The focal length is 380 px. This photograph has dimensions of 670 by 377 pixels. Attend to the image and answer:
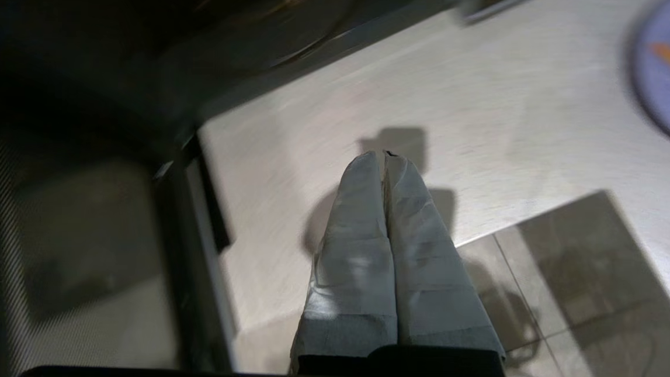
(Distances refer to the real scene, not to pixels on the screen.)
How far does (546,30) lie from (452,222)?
0.741 feet

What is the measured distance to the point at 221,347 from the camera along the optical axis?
0.427 metres

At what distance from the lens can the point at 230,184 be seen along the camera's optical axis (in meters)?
0.453

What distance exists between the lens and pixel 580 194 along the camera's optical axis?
0.360m

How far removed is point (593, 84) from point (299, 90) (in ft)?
1.026

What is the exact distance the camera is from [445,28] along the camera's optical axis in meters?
0.416

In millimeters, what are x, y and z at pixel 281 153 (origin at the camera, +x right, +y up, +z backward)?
(-62, 41, -443)

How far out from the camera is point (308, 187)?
16.93 inches

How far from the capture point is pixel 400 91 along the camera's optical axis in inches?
16.53

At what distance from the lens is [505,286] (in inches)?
14.57

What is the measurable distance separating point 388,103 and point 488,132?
0.365ft

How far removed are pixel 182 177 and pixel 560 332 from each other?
0.441 m

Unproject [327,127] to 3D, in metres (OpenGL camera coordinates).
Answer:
(-0.009, 0.071, -0.434)

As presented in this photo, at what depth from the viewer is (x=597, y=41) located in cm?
37.3

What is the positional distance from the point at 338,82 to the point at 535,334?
0.339 metres

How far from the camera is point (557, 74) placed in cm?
37.9

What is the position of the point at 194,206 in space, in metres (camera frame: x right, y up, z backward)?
(-0.169, -0.022, -0.456)

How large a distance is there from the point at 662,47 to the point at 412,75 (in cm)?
23.9
